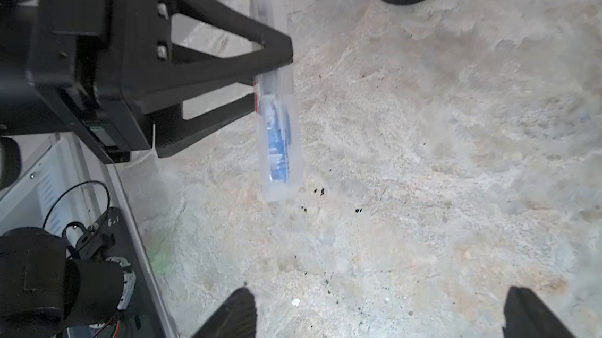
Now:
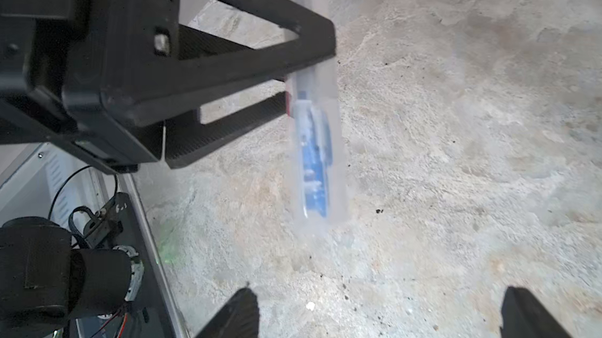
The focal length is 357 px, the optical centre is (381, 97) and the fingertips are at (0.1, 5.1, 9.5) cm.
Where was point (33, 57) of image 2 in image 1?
[76, 60]
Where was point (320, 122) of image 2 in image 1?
[281, 111]
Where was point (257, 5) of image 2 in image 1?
[232, 24]
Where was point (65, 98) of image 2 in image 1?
[96, 90]
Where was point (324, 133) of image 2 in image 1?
[284, 119]
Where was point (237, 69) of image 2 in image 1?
[217, 71]
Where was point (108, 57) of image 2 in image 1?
[125, 61]
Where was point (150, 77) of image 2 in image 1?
[154, 75]
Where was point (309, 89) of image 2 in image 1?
[273, 88]
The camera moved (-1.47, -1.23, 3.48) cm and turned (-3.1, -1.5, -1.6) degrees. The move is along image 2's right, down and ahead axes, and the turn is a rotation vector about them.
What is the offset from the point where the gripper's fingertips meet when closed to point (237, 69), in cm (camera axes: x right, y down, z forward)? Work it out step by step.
Same point in image 1: (217, 71)
Lens distortion: small
With the camera's turn undone = (217, 71) rotated by (3.1, 1.5, 1.6) degrees = (228, 47)
Parallax in y = 47 - 69 = -22 px
Pixels from centre = 47 - 97 = -50 px
Depth = (focal length * move down - pixels from centre * move ahead) / parallax = (357 * (-1.23) - (-50) * 3.48) / (-22) = (-439.11 - (-174)) / (-22) = -265.11 / (-22) = 12.1 cm
Right of the camera = (x - centre x) * depth / focal length = (237 - 381) * 12.1 / 357 = -4.9 cm
Down from the camera = (y - centre y) * depth / focal length = (69 - 97) * 12.1 / 357 = -0.9 cm
From the fingertips = (right, down, depth) - fingertips = (-4.9, -0.9, 12.1) - (0.1, 5.1, 9.5) = (-5.0, -6.0, 2.6) cm
Between the fingers? no
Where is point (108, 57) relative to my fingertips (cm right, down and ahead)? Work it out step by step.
Same point in image 1: (125, 61)
Lens distortion: small
With the camera's turn undone = (125, 61) rotated by (3.1, 1.5, 1.6) degrees = (138, 35)
Parallax in x = 138 - 108 = 30 px
Pixels from centre = 138 - 381 = -243 px
Depth = (focal length * move right - pixels from centre * move ahead) / parallax = (357 * (-1.47) - (-243) * 3.48) / 30 = (-524.79 - (-845.64)) / 30 = 320.85 / 30 = 10.7 cm
Right of the camera = (x - centre x) * depth / focal length = (108 - 381) * 10.7 / 357 = -8.2 cm
Down from the camera = (y - centre y) * depth / focal length = (57 - 97) * 10.7 / 357 = -1.2 cm
From the fingertips = (right, down, depth) - fingertips = (-8.2, -1.2, 10.7) - (0.1, 5.1, 9.5) = (-8.3, -6.3, 1.2) cm
Between the fingers? no
